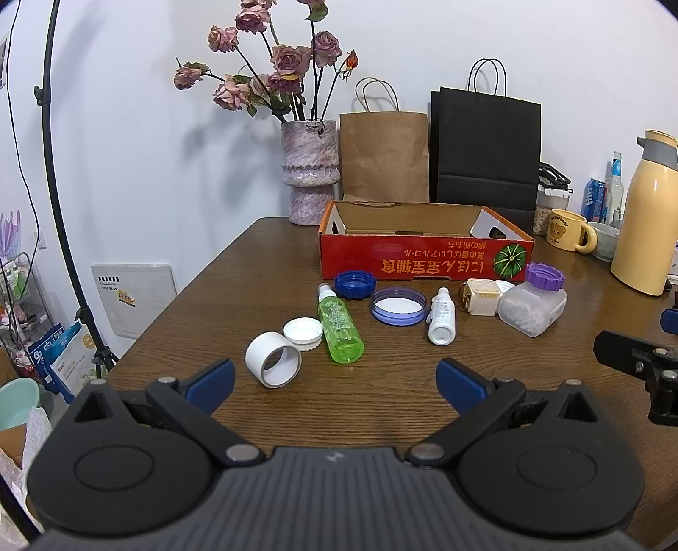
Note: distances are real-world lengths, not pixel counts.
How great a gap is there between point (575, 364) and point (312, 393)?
0.286 m

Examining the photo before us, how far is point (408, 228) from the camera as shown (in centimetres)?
65.0

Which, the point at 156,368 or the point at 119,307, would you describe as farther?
the point at 119,307

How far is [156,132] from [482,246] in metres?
0.898

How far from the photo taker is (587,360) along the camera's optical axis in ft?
0.882

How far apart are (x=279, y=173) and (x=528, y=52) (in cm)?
76.5

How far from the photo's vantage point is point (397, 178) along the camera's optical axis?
68.7 cm

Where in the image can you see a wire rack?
[21,296]

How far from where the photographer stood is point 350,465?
55 mm

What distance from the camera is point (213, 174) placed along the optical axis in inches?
31.36

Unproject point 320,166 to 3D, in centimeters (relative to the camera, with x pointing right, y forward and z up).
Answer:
(-3.5, 65.0, 25.1)

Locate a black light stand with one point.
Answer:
[54, 190]

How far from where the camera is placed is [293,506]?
0.044 metres

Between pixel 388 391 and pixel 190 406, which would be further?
pixel 388 391

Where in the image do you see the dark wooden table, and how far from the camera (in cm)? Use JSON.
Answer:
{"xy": [263, 271], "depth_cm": 49.9}

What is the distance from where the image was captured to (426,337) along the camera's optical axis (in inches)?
13.19

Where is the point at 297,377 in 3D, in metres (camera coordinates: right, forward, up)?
(-0.037, 0.284, -0.088)

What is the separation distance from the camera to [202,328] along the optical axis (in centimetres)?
35.6

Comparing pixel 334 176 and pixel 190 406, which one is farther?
pixel 334 176

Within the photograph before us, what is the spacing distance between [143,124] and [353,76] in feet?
2.067
